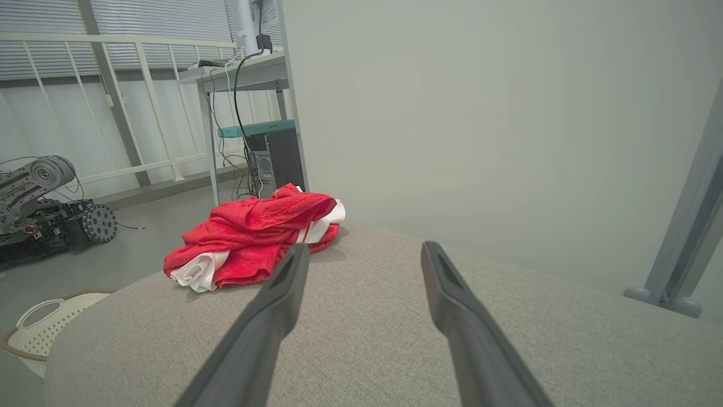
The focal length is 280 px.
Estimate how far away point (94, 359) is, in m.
0.296
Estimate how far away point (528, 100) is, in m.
0.527
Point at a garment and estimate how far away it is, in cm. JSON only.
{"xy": [252, 228], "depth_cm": 37.1}
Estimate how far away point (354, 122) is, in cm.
81.1
